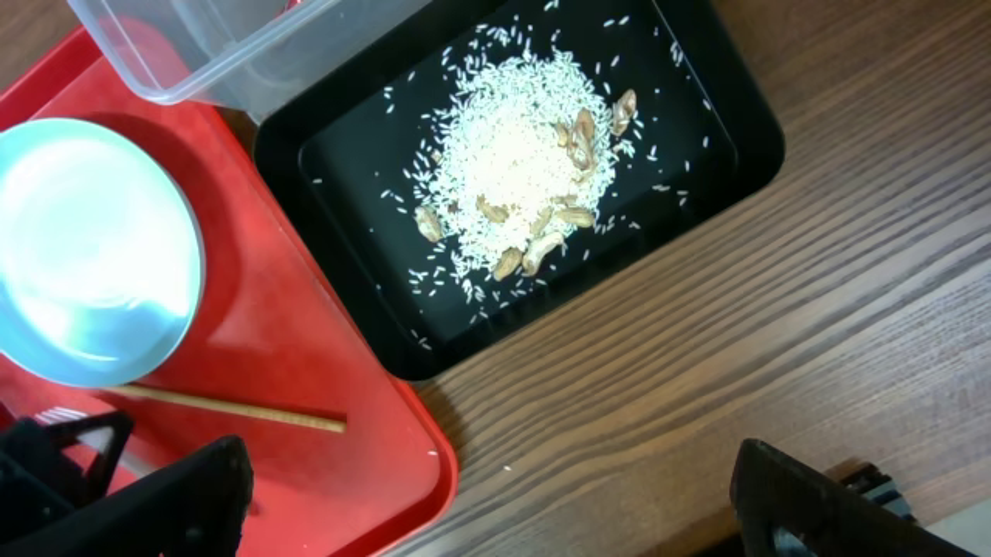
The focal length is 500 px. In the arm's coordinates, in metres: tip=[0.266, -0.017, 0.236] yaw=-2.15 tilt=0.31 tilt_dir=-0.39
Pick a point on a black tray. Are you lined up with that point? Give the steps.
Black tray: at (332, 141)
Spot straight below the gripper: (514, 285)
Gap right in the image ≈ -0.123 m
Gap up in the image ≈ 0.095 m
Image right, in the arm's axes = (cos(yaw), sin(yaw)) = (cos(-2.15), sin(-2.15)) = (-0.547, -0.837)
Image up, in the arm's axes = (-sin(yaw), cos(yaw)) = (0.837, -0.547)
Move = gap right × image right + gap up × image up = -0.123 × (-0.547, -0.837) + 0.095 × (0.837, -0.547) = (0.147, 0.051) m
Target = tip + move = (0.266, -0.017) + (0.147, 0.051) = (0.413, 0.034) m
Length of the move = √(0.147² + 0.051²) = 0.156 m
Lined up (within 0.02 m)? 0.156 ≥ 0.02, so no
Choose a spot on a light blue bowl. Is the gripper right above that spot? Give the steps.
Light blue bowl: at (101, 242)
Spot straight below the gripper: (514, 285)
Gap right in the image ≈ -0.293 m
Gap up in the image ≈ 0.027 m
Image right, in the arm's axes = (cos(yaw), sin(yaw)) = (cos(-2.15), sin(-2.15)) = (-0.547, -0.837)
Image up, in the arm's axes = (-sin(yaw), cos(yaw)) = (0.837, -0.547)
Move = gap right × image right + gap up × image up = -0.293 × (-0.547, -0.837) + 0.027 × (0.837, -0.547) = (0.183, 0.230) m
Target = tip + move = (0.266, -0.017) + (0.183, 0.230) = (0.449, 0.213) m
Length of the move = √(0.183² + 0.230²) = 0.294 m
Lined up (within 0.02 m)? 0.294 ≥ 0.02, so no
